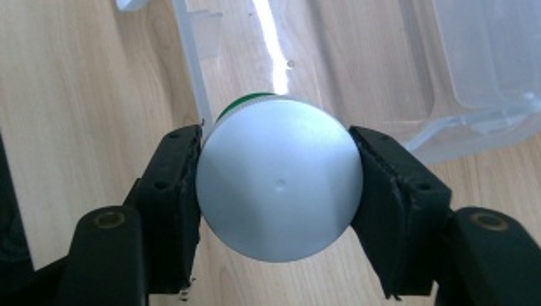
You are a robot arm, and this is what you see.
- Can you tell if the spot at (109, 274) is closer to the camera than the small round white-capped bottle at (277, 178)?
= yep
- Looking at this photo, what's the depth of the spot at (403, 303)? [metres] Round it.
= 0.31
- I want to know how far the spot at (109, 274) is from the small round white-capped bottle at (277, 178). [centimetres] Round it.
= 4
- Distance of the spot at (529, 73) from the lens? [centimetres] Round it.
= 32
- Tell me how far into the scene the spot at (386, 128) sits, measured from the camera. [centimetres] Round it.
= 30
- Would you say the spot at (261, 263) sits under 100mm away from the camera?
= nope
